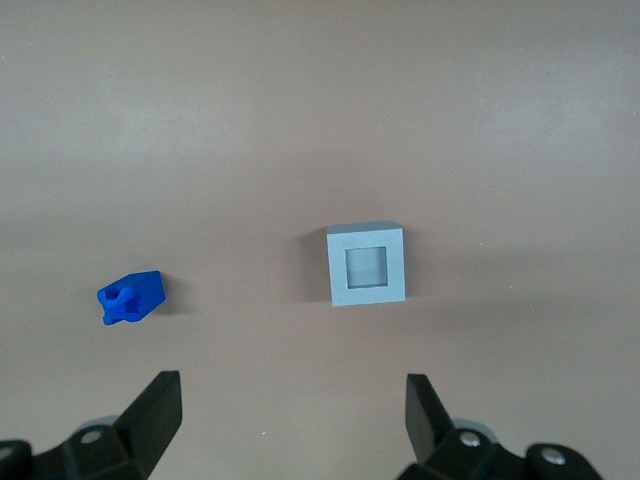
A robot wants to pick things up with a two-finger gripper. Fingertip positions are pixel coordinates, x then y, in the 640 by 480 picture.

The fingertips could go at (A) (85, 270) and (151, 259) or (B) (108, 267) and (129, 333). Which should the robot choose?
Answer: B

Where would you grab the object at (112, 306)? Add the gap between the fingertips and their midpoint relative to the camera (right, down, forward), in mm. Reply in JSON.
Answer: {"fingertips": [[121, 275], [135, 323]], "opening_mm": 65, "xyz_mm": [-250, 75, 488]}

